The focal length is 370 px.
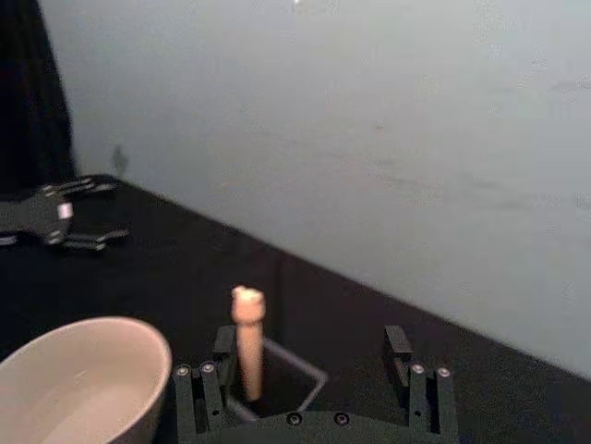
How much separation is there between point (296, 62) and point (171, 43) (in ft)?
0.85

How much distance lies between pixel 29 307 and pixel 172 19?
18.53 inches

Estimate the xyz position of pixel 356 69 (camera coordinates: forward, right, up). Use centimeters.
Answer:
(43.2, 7.5, 18.1)

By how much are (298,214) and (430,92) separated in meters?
0.26

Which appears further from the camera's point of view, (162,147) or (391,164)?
(162,147)

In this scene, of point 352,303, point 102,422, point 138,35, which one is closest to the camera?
point 102,422

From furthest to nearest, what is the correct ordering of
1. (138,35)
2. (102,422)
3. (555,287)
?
(138,35) > (555,287) > (102,422)

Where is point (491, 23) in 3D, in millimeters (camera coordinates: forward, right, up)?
(340, 187, 187)

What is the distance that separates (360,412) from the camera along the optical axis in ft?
1.12

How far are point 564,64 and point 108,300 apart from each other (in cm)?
55.2

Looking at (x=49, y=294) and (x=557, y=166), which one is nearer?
(x=557, y=166)

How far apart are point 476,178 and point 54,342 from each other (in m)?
0.44

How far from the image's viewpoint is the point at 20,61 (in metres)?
0.80

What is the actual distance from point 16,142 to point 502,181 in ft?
3.38

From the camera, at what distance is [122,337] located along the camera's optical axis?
328mm

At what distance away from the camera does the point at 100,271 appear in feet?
1.69

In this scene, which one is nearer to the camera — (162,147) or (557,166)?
(557,166)

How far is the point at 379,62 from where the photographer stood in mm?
414

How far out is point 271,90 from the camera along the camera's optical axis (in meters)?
0.52

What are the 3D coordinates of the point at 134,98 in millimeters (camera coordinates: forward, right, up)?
(712, -314, 244)

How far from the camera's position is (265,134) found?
54.9 centimetres

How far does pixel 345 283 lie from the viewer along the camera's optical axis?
0.51 m

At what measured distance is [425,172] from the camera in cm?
42.5
